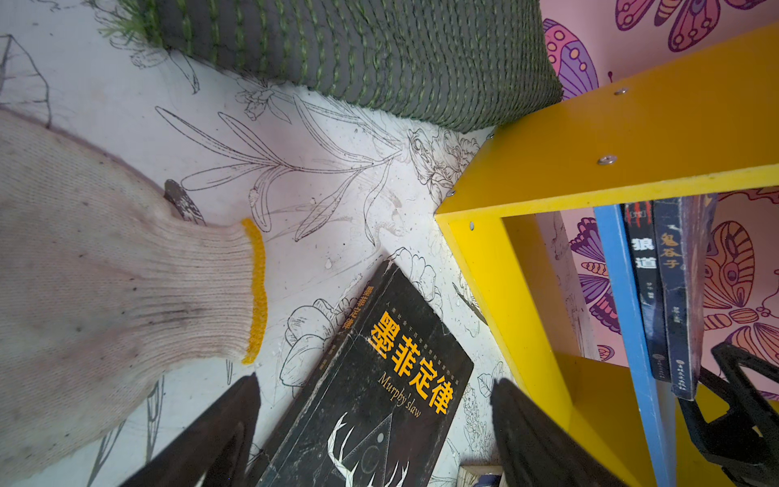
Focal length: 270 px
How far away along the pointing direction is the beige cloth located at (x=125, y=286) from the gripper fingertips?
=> The axial distance from the jaws to the beige cloth located at (x=125, y=286) is 4.2 cm.
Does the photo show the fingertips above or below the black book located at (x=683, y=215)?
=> The fingertips appear below the black book located at (x=683, y=215) in the photo.
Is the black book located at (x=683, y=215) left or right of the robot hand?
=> The black book located at (x=683, y=215) lies to the gripper's right.
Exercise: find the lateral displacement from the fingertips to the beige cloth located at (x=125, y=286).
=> Compared with the fingertips, the beige cloth located at (x=125, y=286) sits off to the side by 11.2 cm to the left.
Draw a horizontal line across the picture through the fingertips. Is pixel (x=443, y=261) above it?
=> Yes.
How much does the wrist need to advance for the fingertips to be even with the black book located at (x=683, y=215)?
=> The approach-axis offset between the TCP and the black book located at (x=683, y=215) is 10.5 cm.
